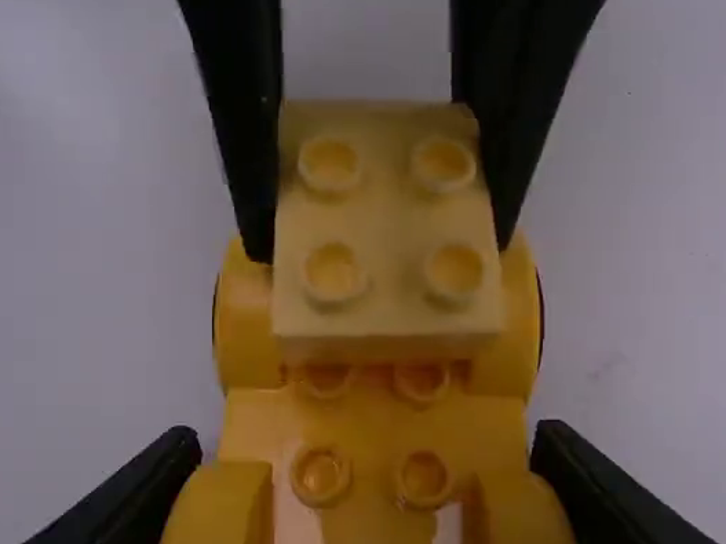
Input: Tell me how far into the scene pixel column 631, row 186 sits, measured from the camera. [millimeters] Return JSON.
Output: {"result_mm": 143}
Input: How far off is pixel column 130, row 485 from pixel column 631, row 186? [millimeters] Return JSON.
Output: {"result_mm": 135}
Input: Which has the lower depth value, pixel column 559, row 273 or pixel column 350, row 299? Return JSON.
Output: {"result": "pixel column 350, row 299"}
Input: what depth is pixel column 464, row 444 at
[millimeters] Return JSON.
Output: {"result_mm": 85}
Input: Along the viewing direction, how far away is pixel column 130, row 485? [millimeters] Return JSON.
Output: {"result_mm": 71}
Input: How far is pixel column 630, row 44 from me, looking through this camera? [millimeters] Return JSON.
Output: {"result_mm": 175}
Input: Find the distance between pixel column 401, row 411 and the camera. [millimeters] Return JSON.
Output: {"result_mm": 87}
